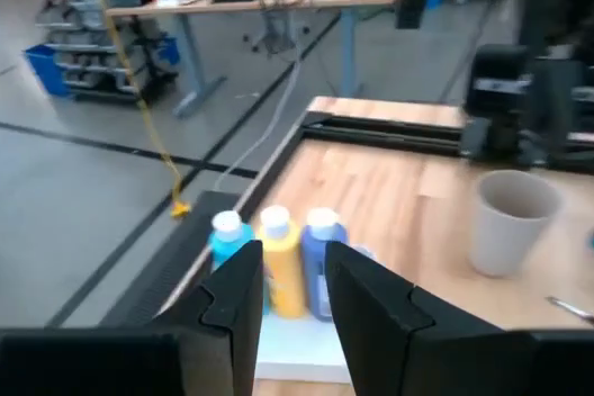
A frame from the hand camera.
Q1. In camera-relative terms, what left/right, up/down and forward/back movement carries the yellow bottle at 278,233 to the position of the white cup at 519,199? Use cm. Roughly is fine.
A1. Right 29 cm; up 3 cm; forward 6 cm

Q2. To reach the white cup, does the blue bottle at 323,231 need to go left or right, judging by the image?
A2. Right

